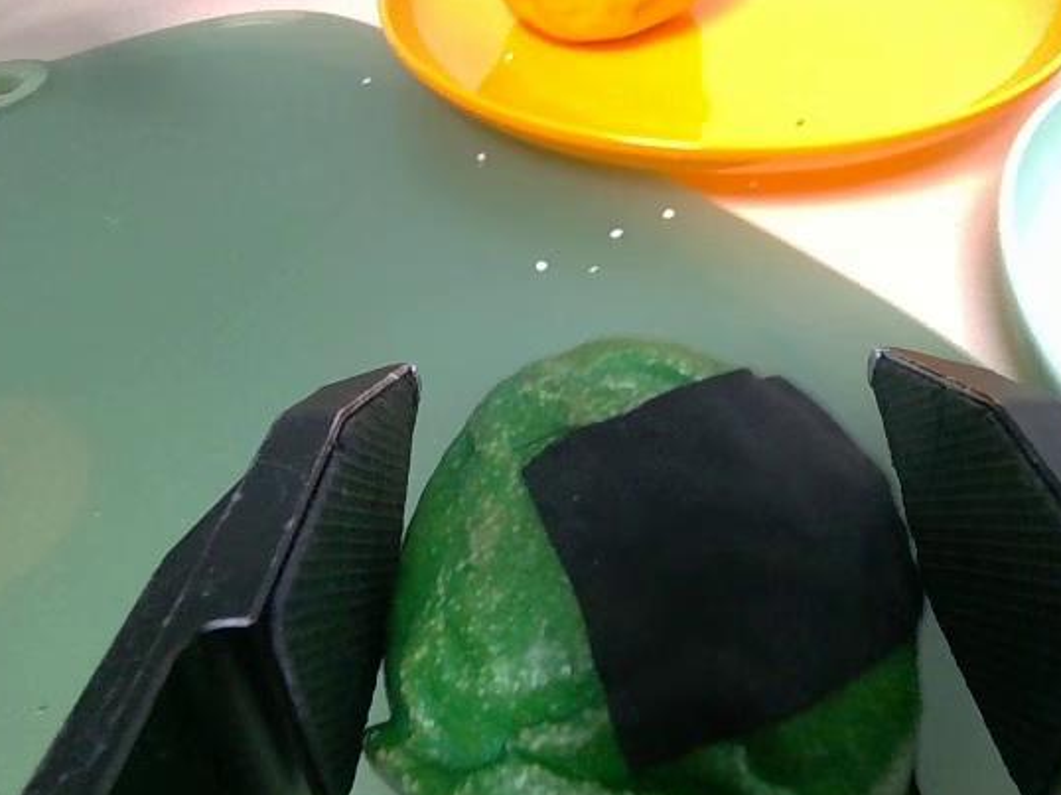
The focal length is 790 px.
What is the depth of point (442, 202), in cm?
18.4
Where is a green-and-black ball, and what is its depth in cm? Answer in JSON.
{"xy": [657, 640], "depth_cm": 6.6}
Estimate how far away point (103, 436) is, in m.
0.143
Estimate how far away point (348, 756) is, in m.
0.070
